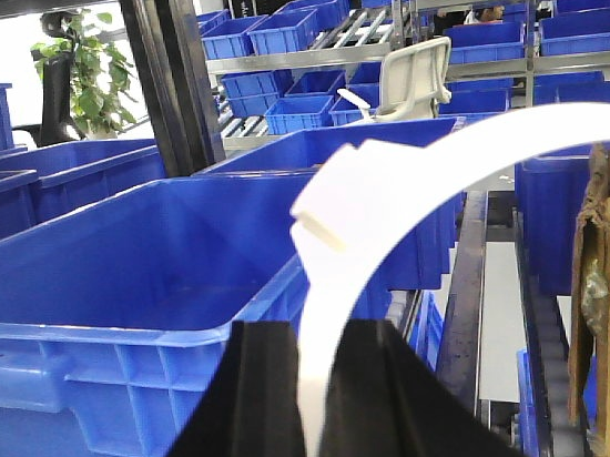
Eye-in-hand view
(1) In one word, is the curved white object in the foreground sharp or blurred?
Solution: Blurred
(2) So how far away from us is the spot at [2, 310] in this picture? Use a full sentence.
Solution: In this image, the depth of the spot at [2, 310] is roughly 50.2 cm.
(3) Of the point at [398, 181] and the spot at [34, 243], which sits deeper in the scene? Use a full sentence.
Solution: Between the spot at [34, 243] and the point at [398, 181], the one that lies farther from the camera is the spot at [34, 243].
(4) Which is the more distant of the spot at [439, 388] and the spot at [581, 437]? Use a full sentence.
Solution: Of the pair the spot at [439, 388] and the spot at [581, 437], the one farther out is the spot at [581, 437].
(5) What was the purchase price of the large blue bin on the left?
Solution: The price of the bin cannot be determined from the photo.
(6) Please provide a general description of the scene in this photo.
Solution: The photo shows many blue plastic bins, some of them arranged on metal racks against a bright background. A large, empty-looking blue bin stands on the left, and green leaves are visible near the upper left. A curved white object and dark, blurred shapes occupy the foreground.
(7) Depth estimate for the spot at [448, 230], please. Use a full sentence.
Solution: Seen from the camera, the spot at [448, 230] lies at a depth of 62.8 cm.
